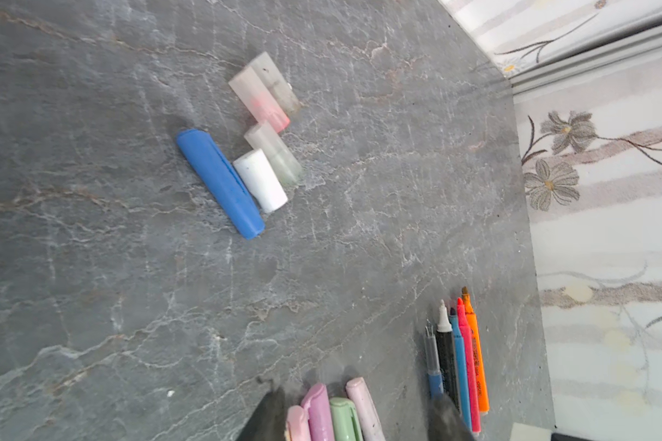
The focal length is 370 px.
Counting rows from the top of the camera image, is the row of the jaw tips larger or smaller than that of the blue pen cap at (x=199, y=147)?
The row number is larger for the jaw tips.

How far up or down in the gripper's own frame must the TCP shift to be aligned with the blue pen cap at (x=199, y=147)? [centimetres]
Move 3.2 cm up.

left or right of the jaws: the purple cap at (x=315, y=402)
For the purple cap at (x=315, y=402), it's left.

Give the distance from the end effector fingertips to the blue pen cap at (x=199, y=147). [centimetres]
I estimate 12.7 cm.

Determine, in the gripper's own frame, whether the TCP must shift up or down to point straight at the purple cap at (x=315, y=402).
Shift down.

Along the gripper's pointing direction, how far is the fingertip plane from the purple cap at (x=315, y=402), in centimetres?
Close to 7.0 cm.

